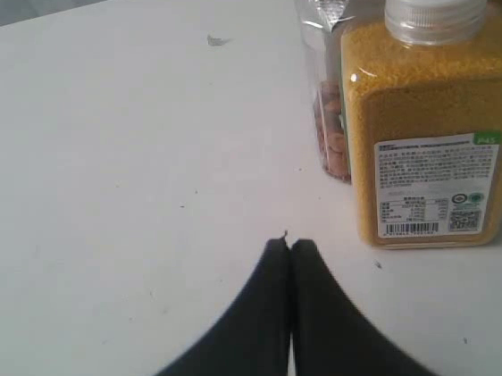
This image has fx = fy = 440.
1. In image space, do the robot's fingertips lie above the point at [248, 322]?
yes
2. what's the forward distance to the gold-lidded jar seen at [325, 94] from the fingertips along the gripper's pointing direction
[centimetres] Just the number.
16.4
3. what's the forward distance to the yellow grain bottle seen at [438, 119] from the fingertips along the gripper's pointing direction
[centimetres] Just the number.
8.8
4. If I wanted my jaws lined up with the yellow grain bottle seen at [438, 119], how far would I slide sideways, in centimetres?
right by 6.6
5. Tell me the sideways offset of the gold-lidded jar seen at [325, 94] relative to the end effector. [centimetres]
right by 2.3
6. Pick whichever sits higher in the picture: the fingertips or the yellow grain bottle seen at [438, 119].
the yellow grain bottle seen at [438, 119]
